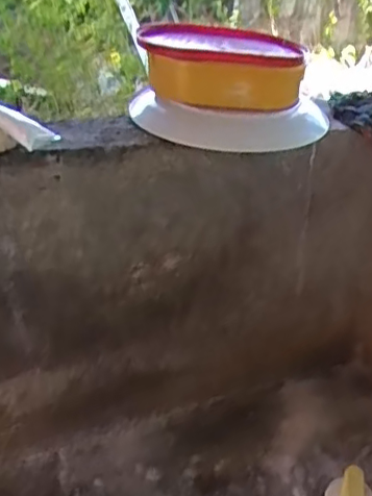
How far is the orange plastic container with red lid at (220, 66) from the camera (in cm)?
73.4
